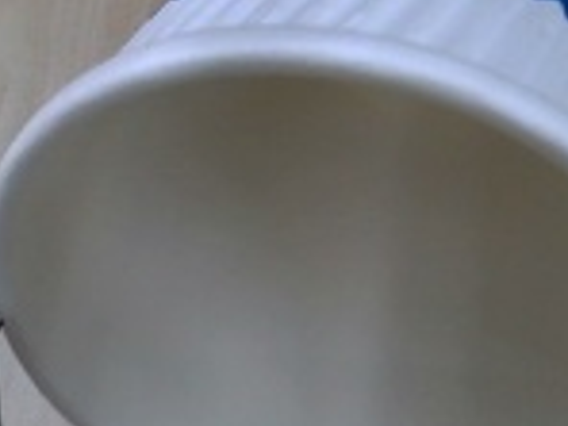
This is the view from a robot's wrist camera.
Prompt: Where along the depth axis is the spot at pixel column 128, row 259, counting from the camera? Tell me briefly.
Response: In this image, the depth of the spot at pixel column 128, row 259 is roughly 0.107m.

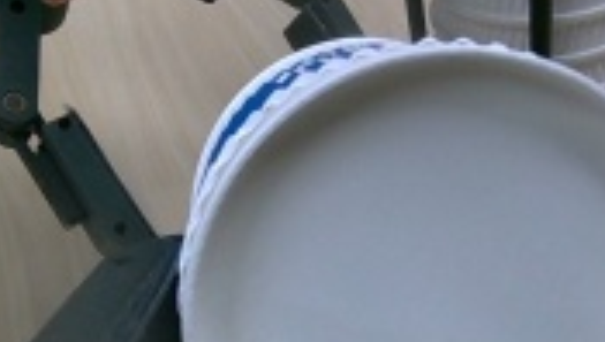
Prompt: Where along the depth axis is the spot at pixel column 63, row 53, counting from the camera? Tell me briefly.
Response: In this image, the depth of the spot at pixel column 63, row 53 is roughly 0.444m.

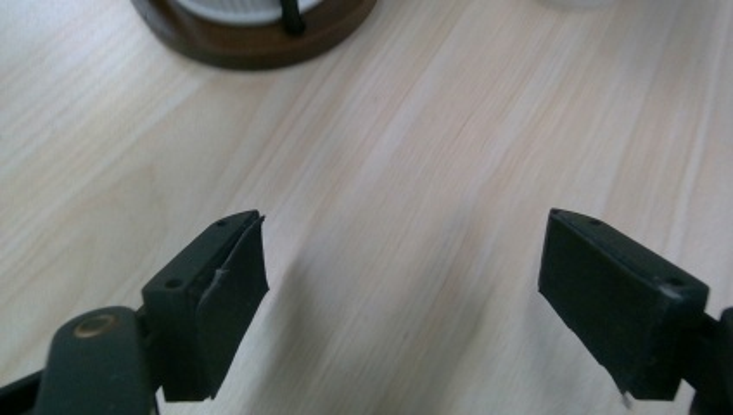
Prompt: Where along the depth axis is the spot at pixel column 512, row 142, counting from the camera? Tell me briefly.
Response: In this image, the depth of the spot at pixel column 512, row 142 is roughly 0.142m.

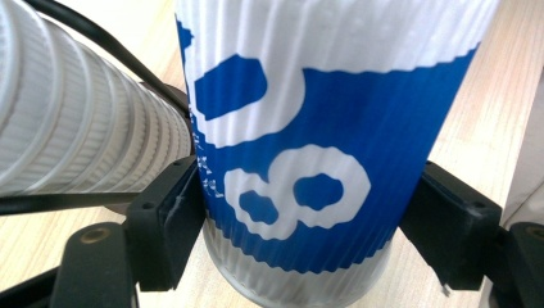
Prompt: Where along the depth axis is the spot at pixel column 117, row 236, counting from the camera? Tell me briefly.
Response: In this image, the depth of the spot at pixel column 117, row 236 is roughly 0.061m.

